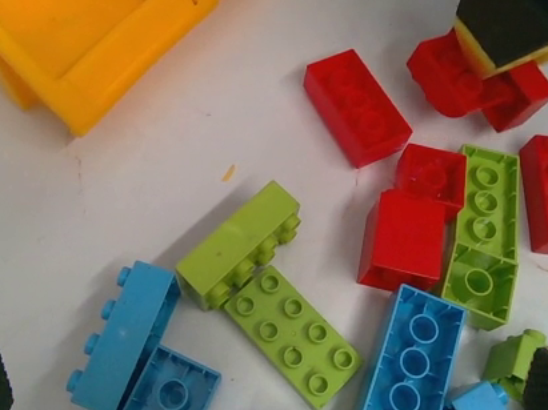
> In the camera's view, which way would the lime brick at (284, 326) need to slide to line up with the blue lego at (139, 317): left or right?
left
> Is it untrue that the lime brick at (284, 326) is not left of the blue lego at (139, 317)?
no
